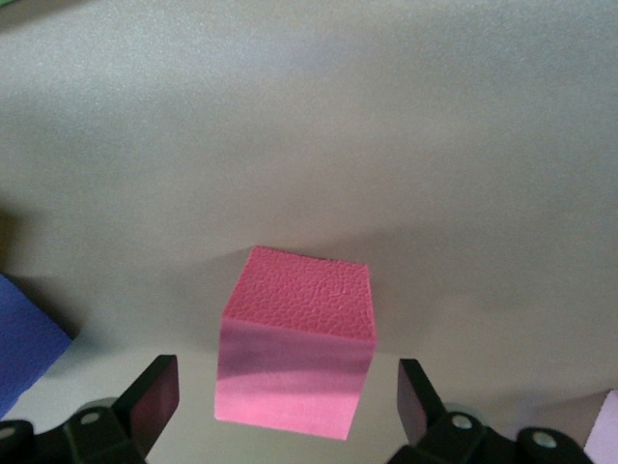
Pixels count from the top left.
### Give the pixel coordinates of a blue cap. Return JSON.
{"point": null}

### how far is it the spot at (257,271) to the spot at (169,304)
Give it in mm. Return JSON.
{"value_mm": 74}

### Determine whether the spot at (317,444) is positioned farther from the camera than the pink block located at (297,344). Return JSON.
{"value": true}

